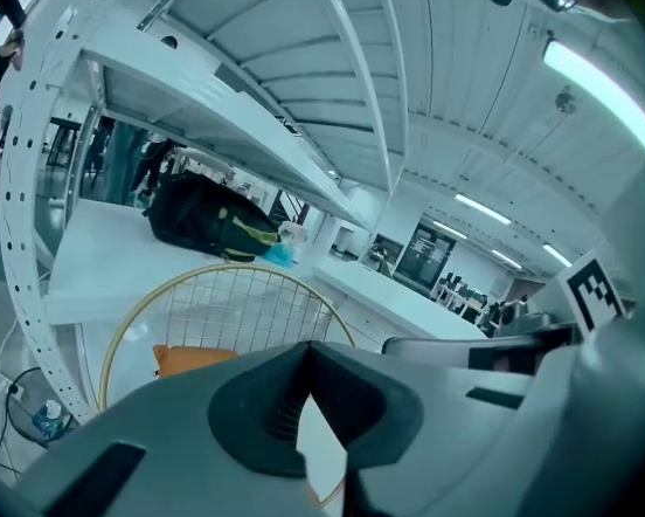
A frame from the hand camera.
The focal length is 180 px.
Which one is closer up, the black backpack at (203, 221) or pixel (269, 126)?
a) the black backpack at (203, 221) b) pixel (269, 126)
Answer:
b) pixel (269, 126)
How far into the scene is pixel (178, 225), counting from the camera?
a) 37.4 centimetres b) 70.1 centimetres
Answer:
a) 37.4 centimetres
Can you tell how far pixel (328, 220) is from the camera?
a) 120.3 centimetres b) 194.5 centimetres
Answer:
b) 194.5 centimetres
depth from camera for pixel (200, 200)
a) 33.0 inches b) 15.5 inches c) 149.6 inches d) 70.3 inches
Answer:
b) 15.5 inches
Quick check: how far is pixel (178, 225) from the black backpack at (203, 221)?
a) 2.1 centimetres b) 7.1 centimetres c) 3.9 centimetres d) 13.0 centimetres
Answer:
b) 7.1 centimetres
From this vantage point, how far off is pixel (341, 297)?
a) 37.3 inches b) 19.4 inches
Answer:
b) 19.4 inches
